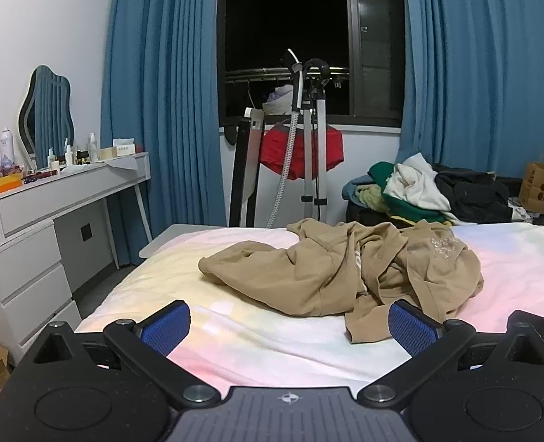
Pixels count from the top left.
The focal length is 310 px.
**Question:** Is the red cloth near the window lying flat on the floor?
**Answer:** No, the red cloth is hanging up behind the upright stand in front of the window.

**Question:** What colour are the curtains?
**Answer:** Blue

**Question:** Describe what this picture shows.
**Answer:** Two black gripper arms reach toward a pale bed with crumpled tan cloth on it, in a room with long curtains, a dark window, a white dressing table and a pile of clothes at the back.

**Question:** Compared with pixel (210, 130), is the spot located at (341, 268) farther from the camera? Answer yes or no.
**Answer:** No

**Question:** The white dressing table located at (40, 211): how much farther than the pastel bed sheet located at (246, 339) in feet? Use a full sentence.
**Answer:** The difference in camera distance, the white dressing table located at (40, 211) minus the pastel bed sheet located at (246, 339), is 1.8 ft.

